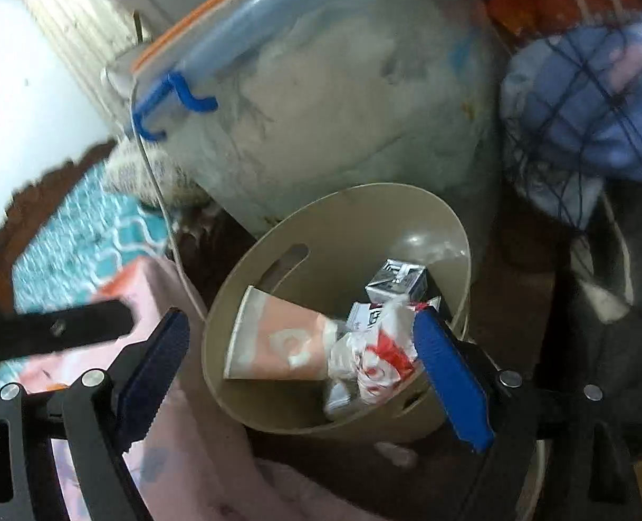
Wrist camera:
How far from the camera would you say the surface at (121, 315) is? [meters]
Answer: Roughly 0.130 meters from the viewpoint.
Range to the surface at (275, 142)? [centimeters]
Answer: The camera is 28.9 centimeters from the surface at (275, 142).
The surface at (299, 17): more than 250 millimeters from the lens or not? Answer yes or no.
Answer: no
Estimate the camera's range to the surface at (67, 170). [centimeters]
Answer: It's roughly 173.3 centimeters from the lens.
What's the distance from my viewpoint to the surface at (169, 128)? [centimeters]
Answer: Roughly 33.7 centimeters from the viewpoint.
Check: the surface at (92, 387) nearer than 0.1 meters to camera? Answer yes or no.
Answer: yes
